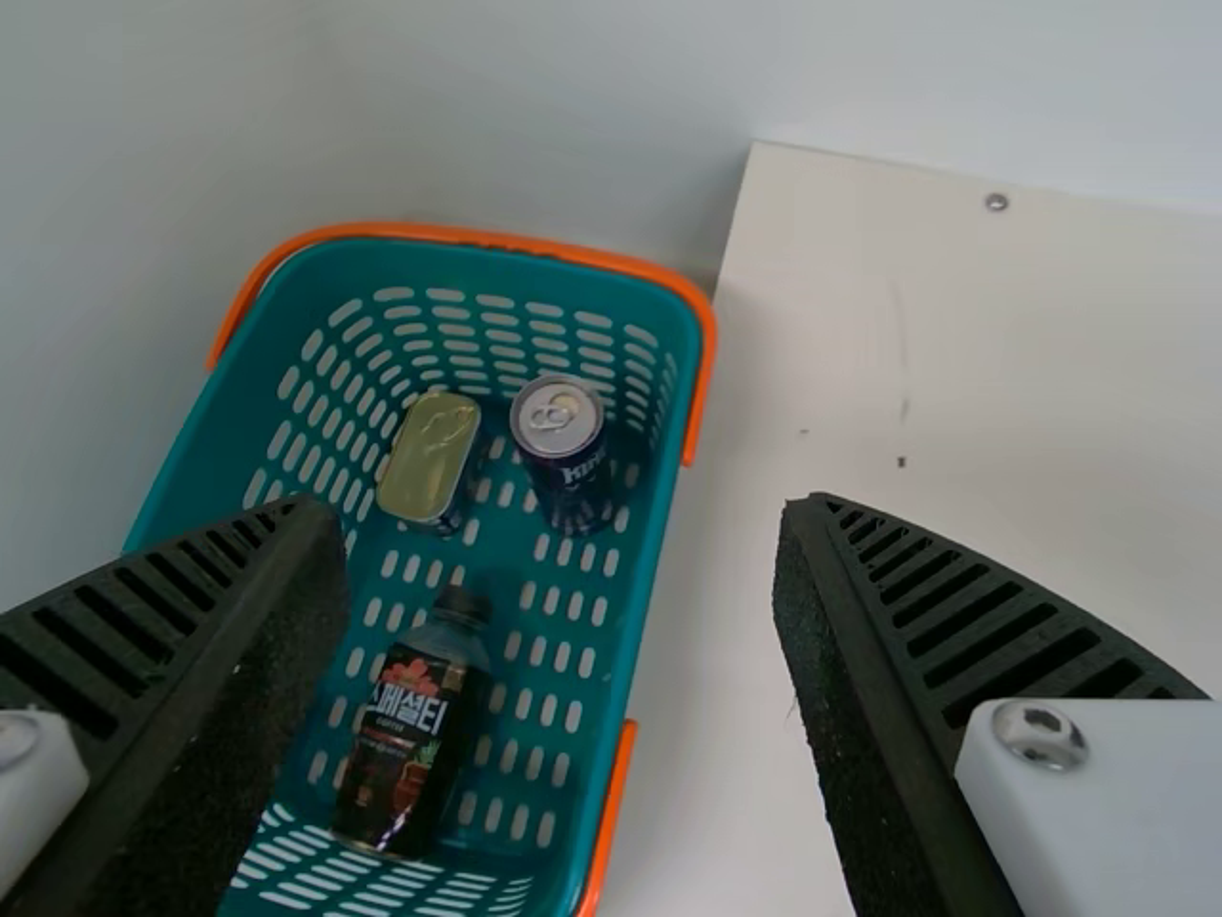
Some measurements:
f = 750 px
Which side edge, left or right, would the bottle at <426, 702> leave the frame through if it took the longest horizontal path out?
Right.
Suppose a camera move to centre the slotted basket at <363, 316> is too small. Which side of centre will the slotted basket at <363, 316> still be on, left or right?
Left.
